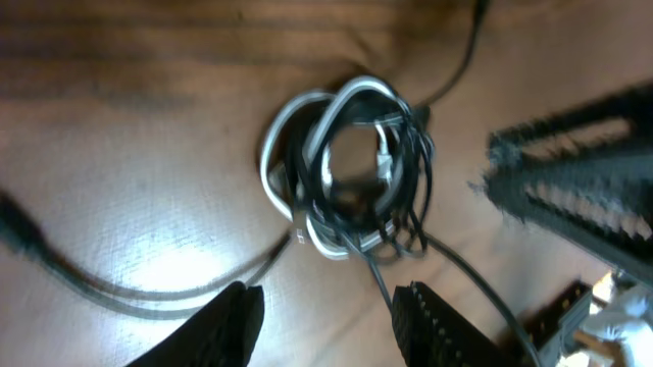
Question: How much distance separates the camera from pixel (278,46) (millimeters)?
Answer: About 175 mm.

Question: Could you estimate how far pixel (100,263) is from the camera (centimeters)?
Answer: About 15.6 cm.

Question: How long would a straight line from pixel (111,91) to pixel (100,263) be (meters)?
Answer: About 0.081 m.

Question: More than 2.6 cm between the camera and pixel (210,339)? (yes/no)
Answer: Yes.

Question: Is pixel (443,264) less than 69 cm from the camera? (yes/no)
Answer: Yes.

